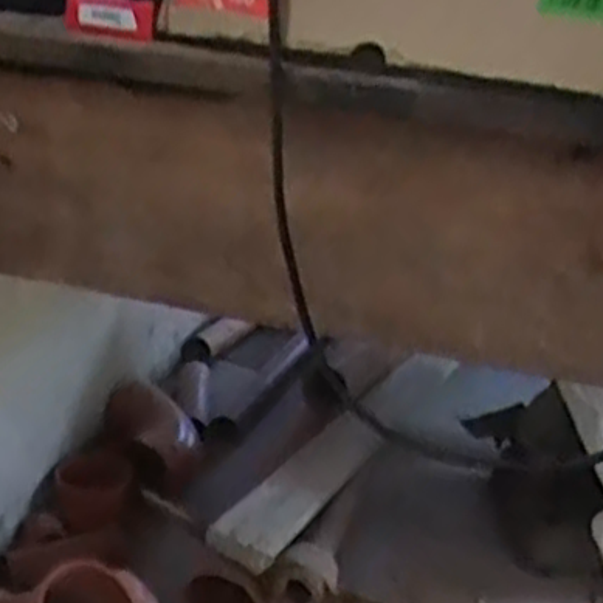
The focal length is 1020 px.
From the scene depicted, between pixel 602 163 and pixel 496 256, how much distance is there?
0.304 ft

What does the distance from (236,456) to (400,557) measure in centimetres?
39.7

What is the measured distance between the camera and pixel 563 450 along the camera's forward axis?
147.1 cm

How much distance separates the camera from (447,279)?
64.9cm

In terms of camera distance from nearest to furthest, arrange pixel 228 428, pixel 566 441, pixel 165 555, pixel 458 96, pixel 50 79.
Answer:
1. pixel 458 96
2. pixel 50 79
3. pixel 165 555
4. pixel 566 441
5. pixel 228 428

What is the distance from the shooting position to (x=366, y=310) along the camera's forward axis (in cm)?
65.3

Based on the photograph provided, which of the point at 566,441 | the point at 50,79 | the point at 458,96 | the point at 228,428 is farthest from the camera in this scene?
the point at 228,428

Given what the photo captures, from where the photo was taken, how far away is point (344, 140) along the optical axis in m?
0.59

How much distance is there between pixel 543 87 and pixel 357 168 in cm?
12.1

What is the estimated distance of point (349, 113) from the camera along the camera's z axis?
0.58 meters

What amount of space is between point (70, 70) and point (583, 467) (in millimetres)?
1038

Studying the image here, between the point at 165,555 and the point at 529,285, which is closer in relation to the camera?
the point at 529,285

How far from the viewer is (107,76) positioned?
0.62 meters

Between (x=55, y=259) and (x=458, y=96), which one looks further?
(x=55, y=259)

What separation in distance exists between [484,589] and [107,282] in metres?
0.90

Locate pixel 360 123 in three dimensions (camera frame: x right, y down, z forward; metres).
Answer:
(0.033, -0.100, 0.583)

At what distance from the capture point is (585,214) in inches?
23.69

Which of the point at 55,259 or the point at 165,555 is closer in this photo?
the point at 55,259

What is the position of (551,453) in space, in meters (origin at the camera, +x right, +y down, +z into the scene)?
(0.366, 0.223, 1.495)

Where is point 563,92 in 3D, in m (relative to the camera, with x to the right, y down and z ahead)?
(0.132, -0.105, 0.526)

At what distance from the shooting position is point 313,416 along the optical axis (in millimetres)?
1609

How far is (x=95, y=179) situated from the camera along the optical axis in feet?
2.15

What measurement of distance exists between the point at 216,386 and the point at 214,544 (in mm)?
772
